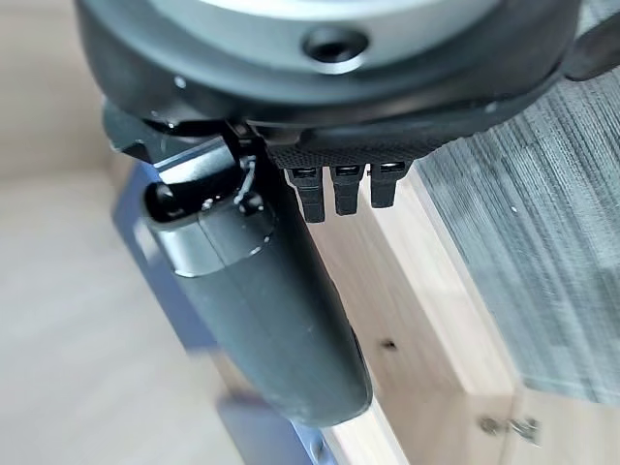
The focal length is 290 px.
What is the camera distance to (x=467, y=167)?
0.583 meters

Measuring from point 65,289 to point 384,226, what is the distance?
0.577 m

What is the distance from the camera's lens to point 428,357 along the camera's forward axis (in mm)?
677

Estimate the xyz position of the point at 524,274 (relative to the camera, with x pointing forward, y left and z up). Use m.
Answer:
(0.578, -0.429, -0.063)

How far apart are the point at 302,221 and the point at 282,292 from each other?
1.8cm

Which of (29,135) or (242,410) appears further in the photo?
(242,410)

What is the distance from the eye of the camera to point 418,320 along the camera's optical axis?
0.664 metres

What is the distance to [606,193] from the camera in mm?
472

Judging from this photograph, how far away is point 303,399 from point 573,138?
63.2 centimetres

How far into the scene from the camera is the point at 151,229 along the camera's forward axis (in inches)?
2.29

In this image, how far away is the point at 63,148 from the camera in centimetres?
42.1

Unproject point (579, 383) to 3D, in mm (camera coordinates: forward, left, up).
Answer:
(570, -537, -276)

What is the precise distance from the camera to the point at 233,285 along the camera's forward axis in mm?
61

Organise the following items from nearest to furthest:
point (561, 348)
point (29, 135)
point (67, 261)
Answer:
point (29, 135)
point (67, 261)
point (561, 348)

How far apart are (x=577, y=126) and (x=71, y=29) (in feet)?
2.269

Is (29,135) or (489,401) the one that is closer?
(29,135)

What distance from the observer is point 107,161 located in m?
0.502

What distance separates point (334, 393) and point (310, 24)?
3.12 inches

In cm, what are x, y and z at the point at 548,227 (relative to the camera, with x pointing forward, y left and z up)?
(53.5, -44.2, 2.8)

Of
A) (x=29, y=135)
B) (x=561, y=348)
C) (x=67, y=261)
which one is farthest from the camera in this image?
(x=561, y=348)

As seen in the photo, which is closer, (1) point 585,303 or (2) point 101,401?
(2) point 101,401

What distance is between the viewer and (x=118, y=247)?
1.633 feet

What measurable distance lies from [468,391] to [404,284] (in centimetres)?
26.9
